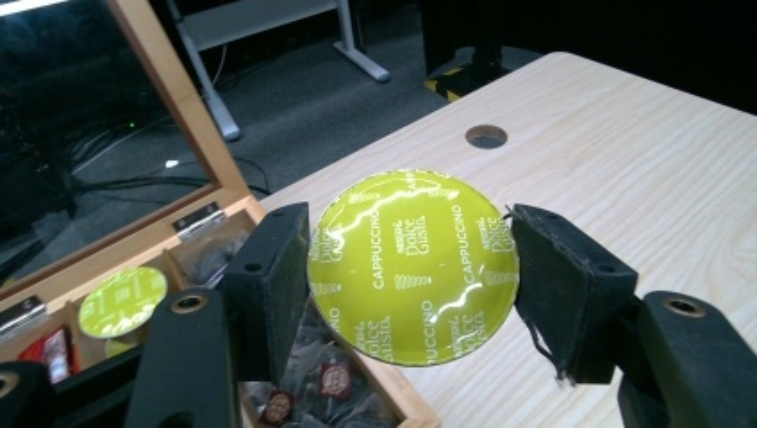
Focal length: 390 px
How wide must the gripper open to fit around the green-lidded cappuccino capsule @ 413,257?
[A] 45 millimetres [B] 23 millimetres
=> A
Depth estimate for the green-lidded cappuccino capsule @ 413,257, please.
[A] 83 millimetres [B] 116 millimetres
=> A
